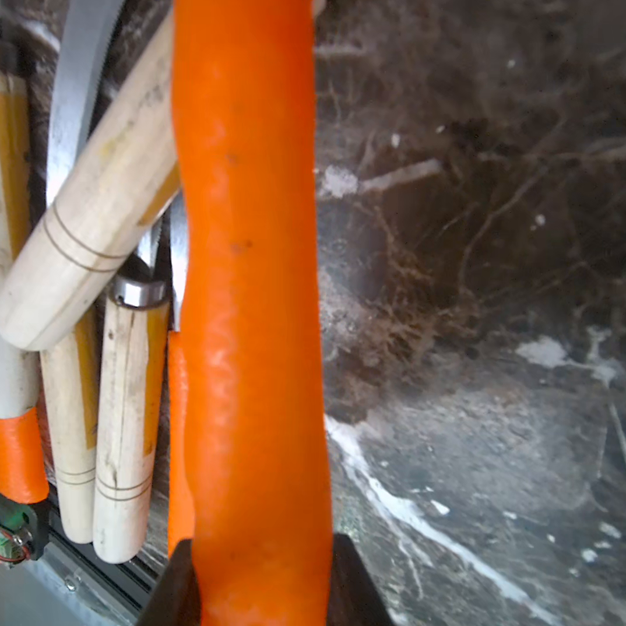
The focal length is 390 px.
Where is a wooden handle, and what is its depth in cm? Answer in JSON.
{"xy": [136, 328], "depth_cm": 13.3}
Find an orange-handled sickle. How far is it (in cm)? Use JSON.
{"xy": [16, 435], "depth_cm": 20.6}
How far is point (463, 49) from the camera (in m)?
0.08
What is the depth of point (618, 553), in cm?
10.6
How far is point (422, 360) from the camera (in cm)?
11.0
